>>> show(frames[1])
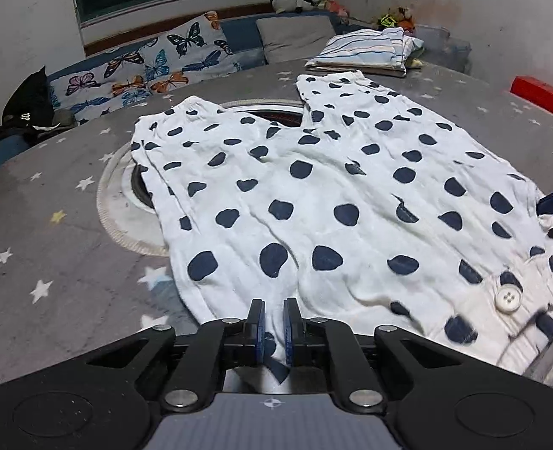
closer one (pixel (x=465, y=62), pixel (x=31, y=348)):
Pixel (x=31, y=348)
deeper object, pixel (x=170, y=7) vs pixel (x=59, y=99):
Pixel (x=170, y=7)
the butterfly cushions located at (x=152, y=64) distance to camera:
1.55 m
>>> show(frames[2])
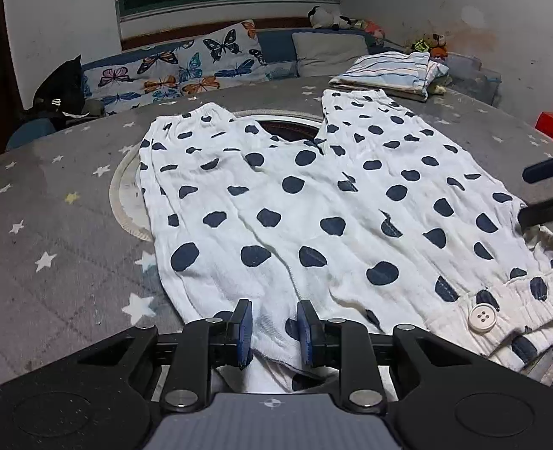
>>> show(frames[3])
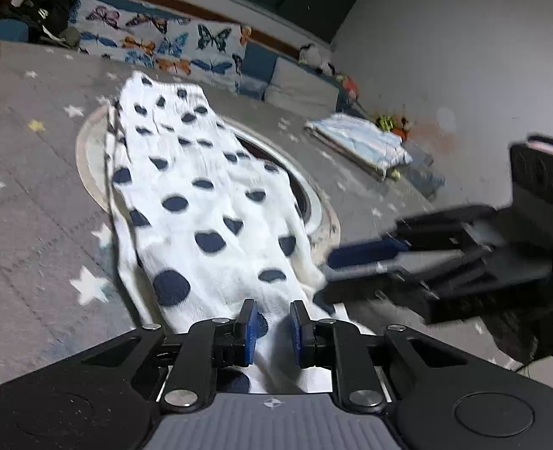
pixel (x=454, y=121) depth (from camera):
1.85 m
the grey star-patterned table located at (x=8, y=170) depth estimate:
0.18 m
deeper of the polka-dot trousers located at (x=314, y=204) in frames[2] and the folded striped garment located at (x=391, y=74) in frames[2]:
The folded striped garment
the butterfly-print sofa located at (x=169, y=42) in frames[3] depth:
1.56 m
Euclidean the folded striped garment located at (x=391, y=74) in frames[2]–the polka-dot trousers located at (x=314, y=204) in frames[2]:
0.46 m
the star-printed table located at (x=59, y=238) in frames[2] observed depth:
0.24 m
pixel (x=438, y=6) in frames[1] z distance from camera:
1.44 m
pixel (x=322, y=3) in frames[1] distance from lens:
2.19 m
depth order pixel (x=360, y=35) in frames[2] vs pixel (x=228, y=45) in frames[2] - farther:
Pixel (x=360, y=35) in frames[2]
